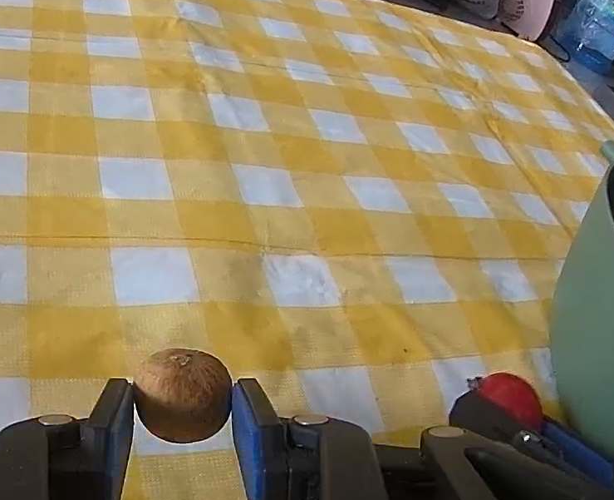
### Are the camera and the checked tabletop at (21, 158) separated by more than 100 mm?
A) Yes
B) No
A)

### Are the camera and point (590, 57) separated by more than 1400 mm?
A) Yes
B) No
A)

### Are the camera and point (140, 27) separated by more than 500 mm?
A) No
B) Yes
A)

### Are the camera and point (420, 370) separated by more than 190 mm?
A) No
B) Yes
B)

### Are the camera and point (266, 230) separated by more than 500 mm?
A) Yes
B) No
B)

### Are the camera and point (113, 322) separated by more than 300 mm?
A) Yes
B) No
B)

